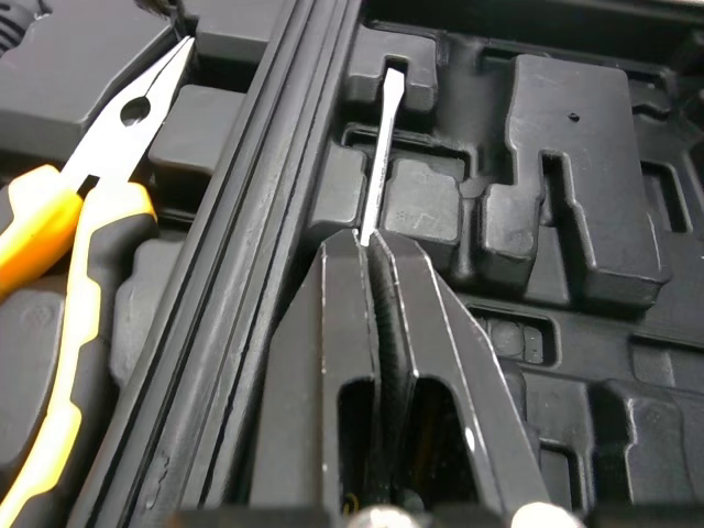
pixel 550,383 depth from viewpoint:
101mm
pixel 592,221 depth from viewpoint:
113mm
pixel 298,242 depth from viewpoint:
99mm
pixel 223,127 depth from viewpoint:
117mm
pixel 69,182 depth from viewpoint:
109mm
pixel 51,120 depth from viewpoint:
116mm
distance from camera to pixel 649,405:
90mm
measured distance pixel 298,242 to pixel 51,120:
79mm
